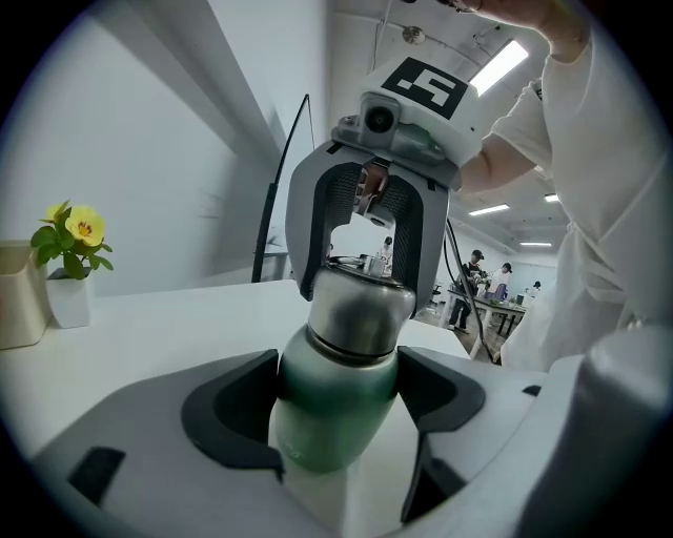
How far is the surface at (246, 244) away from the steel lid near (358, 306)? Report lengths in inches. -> Roughly 47.4 inches in a straight line.
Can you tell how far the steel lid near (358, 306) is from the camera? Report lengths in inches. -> It's roughly 2.8 inches from the lens.
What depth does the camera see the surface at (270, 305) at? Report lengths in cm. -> Depth: 34.5 centimetres.
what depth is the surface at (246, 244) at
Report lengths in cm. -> Depth: 105.3 centimetres.
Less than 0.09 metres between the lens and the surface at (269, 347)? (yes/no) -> No
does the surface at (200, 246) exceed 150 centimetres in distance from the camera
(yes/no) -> No
